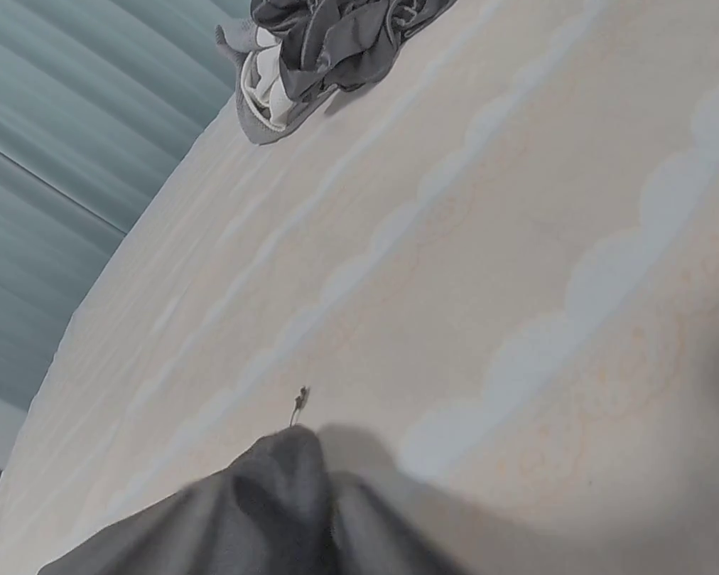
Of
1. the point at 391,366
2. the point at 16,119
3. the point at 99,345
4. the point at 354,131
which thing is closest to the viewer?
the point at 391,366

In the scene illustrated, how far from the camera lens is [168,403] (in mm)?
199

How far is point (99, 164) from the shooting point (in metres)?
1.213

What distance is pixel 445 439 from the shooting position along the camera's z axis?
0.292 ft

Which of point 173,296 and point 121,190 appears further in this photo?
point 121,190

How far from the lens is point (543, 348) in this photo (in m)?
0.086

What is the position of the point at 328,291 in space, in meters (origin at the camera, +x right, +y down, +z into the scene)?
(-0.013, 0.002, 0.153)

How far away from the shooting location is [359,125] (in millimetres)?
220

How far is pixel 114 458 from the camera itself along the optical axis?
209 mm

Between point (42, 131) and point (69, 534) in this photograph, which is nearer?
point (69, 534)

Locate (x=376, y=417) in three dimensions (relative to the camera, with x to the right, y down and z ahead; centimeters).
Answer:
(0.6, 3.8, 10.5)

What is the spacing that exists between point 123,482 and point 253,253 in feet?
0.562

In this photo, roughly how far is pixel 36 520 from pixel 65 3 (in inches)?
62.81

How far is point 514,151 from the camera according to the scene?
0.124 m

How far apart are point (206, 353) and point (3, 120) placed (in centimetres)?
166.7

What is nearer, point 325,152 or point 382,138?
point 382,138

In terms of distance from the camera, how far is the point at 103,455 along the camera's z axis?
0.228 meters

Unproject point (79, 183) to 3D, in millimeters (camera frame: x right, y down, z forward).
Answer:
(-1147, -454, 1215)

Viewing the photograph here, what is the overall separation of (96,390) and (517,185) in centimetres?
44.0

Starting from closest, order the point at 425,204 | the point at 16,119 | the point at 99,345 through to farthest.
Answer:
the point at 425,204 < the point at 99,345 < the point at 16,119

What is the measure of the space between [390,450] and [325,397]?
33 mm

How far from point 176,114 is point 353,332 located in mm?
1475

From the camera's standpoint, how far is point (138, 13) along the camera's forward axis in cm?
98.1
